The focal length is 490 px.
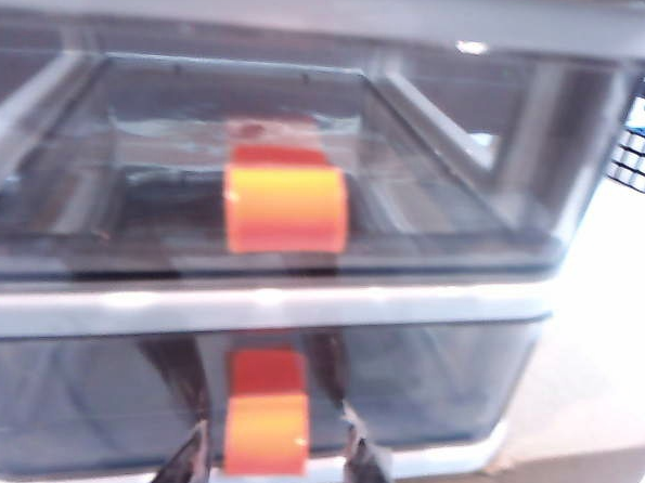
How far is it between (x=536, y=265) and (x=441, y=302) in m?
0.021

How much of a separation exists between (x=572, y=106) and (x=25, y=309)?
9.8cm

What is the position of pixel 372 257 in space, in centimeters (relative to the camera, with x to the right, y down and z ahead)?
(1.0, 0.3, 9.3)

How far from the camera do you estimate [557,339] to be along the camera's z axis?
17.6cm

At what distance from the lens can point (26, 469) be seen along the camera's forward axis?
105 millimetres

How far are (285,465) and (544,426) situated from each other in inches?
3.42

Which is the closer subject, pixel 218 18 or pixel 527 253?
pixel 218 18

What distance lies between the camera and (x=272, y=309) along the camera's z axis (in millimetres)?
91

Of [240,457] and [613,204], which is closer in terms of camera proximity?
[240,457]

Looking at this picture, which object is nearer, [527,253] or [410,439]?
[527,253]

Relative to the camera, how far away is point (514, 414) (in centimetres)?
14.5

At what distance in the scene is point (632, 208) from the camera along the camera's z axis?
1.750 ft

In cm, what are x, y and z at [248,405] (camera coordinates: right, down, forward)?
(-1.5, 3.3, 9.8)

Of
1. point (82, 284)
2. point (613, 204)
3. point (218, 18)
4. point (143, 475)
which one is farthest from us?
point (613, 204)

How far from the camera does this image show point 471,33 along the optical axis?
0.232 feet

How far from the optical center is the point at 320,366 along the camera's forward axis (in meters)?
0.103

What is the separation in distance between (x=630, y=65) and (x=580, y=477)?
0.112m

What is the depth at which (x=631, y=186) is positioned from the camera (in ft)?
1.888

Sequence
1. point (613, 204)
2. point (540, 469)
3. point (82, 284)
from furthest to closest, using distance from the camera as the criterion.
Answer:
point (613, 204) → point (540, 469) → point (82, 284)

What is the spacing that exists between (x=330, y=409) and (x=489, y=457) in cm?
4.9

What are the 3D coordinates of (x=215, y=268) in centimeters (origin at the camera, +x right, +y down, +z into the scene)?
(-1.9, 0.5, 8.9)

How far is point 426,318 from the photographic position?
9.8 cm
